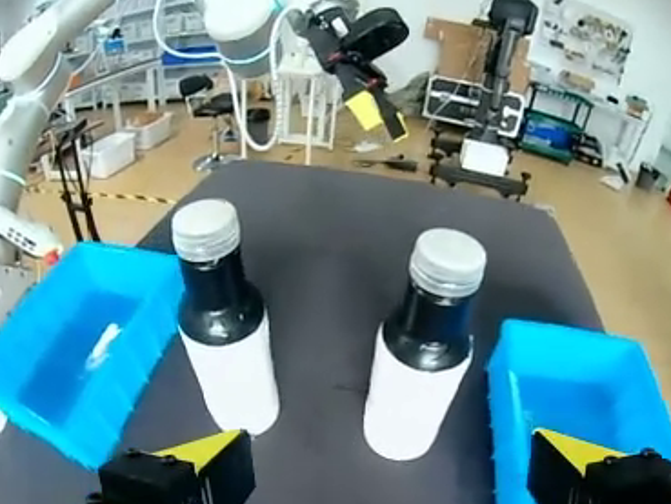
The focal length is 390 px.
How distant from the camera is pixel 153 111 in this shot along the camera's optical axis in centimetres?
314.7

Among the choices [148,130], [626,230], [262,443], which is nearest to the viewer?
[262,443]

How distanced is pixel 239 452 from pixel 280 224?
0.497m

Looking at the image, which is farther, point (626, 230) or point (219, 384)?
point (626, 230)

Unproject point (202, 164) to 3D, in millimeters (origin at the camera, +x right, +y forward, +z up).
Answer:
(-959, 2600, 633)

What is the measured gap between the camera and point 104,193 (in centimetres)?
230.7

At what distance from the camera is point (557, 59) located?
11.200 feet

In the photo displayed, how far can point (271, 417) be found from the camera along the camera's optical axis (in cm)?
31.0

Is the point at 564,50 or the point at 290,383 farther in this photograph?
the point at 564,50

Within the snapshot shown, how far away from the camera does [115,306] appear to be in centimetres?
42.0

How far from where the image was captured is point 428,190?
0.717m

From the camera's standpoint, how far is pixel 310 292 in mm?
464

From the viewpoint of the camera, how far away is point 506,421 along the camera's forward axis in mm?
269

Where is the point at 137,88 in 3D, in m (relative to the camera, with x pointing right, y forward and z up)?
(-2.458, 3.916, 2.010)

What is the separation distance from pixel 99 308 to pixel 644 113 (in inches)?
203.35

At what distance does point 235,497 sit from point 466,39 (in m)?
4.062

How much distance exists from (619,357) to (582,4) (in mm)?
4540

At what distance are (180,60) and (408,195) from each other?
4216mm

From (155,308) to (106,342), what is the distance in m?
0.101

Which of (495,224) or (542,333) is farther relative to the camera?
(495,224)

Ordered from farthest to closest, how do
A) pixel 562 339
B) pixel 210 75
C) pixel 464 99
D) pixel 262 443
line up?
pixel 210 75 > pixel 464 99 > pixel 562 339 > pixel 262 443

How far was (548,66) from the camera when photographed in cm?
350.1

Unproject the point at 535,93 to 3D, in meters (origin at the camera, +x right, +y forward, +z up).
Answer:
(2.036, 3.495, 1.787)
